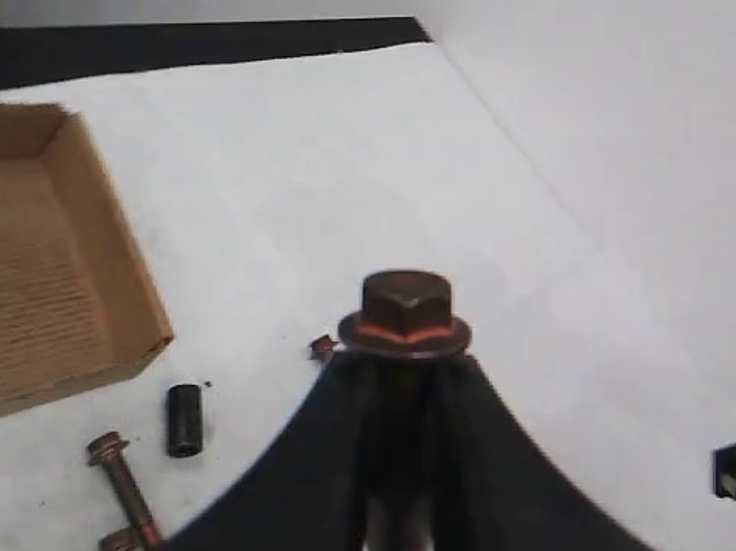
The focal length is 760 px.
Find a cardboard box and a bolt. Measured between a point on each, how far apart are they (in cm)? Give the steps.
Cardboard box: pixel (28, 304), depth ≈ 40.1 cm
Bolt: pixel (104, 449), depth ≈ 36.7 cm
Offset in the image plane ≈ 8.3 cm
Depth offset = 40.1 − 36.7 = 3.4 cm
Total distance = √(offset in the image plane² + depth offset²) = √(8.3² + 3.4²) = 9.0 cm
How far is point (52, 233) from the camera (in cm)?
43.2
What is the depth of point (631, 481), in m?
0.589
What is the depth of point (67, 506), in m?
0.357
